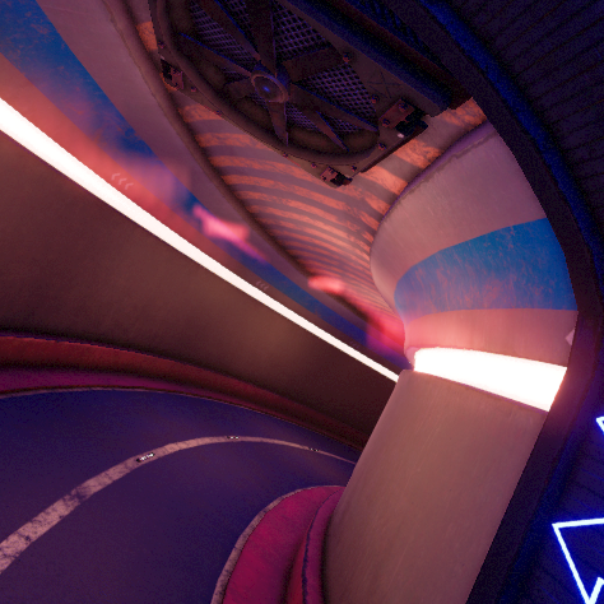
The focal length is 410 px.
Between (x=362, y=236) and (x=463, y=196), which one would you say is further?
(x=362, y=236)

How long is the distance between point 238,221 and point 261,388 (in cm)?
1827

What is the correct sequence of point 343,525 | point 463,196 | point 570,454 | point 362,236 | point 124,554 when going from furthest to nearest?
point 362,236
point 343,525
point 124,554
point 463,196
point 570,454

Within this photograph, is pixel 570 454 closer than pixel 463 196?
Yes

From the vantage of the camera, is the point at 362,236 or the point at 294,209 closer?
the point at 362,236

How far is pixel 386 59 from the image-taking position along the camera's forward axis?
5740mm

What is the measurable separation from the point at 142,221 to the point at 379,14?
57.7 feet

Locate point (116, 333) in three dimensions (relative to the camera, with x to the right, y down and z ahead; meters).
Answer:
(-10.37, 1.66, 22.48)

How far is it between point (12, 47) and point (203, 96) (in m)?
4.85

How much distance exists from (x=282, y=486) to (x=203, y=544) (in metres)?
8.82

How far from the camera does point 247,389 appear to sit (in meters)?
34.9

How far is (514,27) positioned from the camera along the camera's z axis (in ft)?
15.1

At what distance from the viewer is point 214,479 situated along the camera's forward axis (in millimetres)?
17706

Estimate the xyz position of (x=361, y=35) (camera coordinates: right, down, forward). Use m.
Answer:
(0.86, -3.91, 5.63)

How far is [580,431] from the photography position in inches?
219

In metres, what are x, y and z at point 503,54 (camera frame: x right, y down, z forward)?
(2.53, -3.13, 4.96)

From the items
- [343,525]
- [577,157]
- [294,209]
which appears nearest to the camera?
[577,157]

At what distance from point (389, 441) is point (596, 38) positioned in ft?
35.2

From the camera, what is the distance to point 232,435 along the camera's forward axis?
24.6 meters

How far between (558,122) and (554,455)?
13.8ft

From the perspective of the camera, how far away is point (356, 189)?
42.9 feet

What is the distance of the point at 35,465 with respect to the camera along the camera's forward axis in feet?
38.8

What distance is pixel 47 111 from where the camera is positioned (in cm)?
1158
